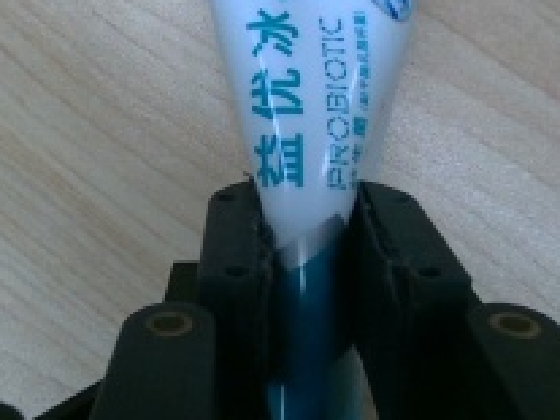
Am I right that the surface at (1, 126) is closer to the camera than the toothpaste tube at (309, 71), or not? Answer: No
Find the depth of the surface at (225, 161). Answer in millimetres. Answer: ~121 millimetres
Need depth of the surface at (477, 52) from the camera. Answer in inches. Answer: ~4.6 inches
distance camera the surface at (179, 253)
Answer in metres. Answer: ~0.122 metres
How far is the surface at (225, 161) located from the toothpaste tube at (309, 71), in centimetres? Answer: ~4.0 centimetres
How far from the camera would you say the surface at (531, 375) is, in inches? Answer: ~2.4 inches
